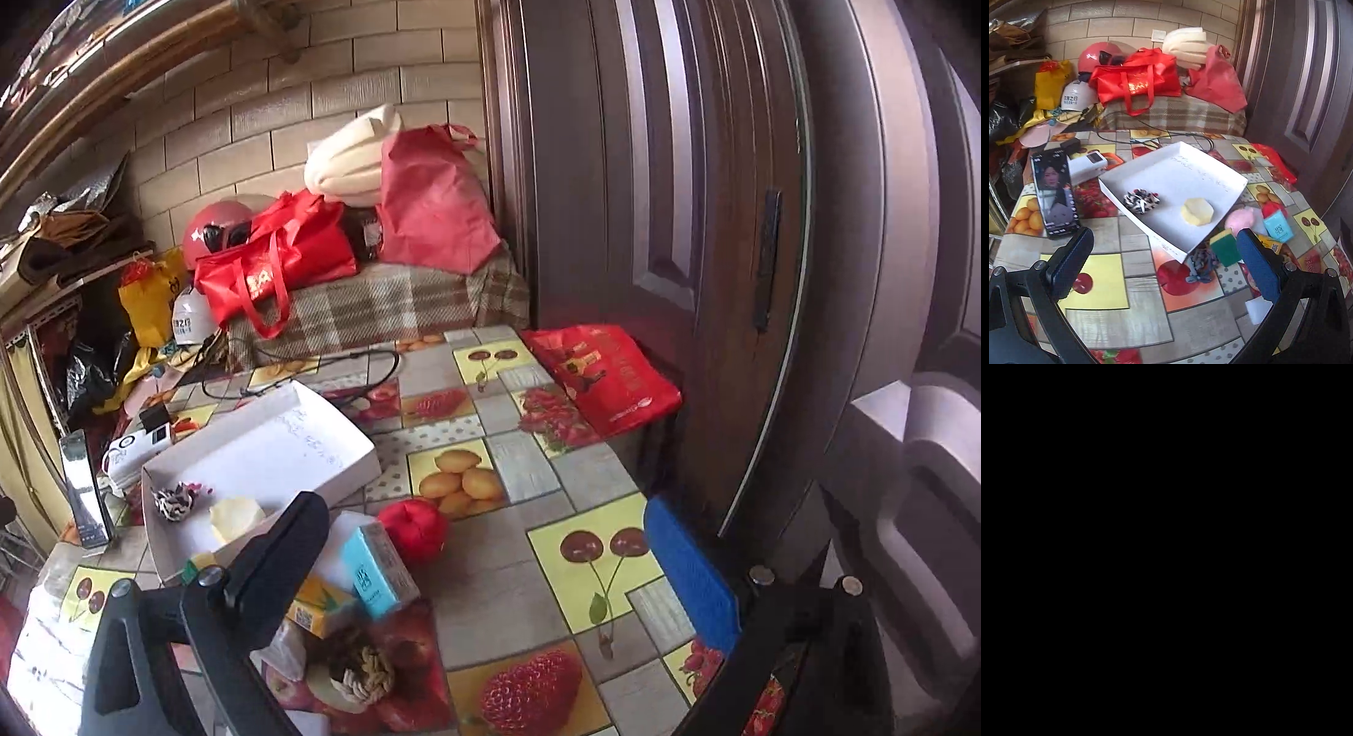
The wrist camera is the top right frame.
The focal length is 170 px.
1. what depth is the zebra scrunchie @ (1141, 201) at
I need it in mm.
The depth is 334 mm.
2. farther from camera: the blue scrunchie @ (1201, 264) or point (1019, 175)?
Point (1019, 175) is the farther one.
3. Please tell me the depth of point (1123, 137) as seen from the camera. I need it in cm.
Roughly 62 cm.
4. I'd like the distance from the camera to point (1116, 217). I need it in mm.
339 mm or so.
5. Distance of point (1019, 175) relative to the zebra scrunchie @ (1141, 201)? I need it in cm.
Estimated: 87 cm.
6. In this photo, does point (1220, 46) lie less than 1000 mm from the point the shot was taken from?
yes
